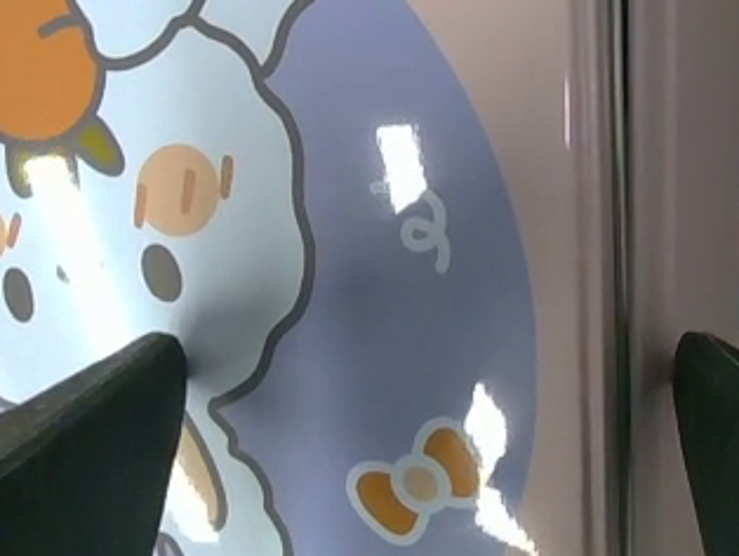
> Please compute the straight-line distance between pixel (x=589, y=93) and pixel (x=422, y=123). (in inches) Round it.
1 in
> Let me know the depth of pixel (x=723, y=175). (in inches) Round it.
6 in
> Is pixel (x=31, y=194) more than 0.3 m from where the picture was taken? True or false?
false
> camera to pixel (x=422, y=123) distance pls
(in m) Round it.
0.12 m
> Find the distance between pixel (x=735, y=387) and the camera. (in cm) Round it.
12 cm
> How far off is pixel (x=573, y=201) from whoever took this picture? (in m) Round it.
0.11 m
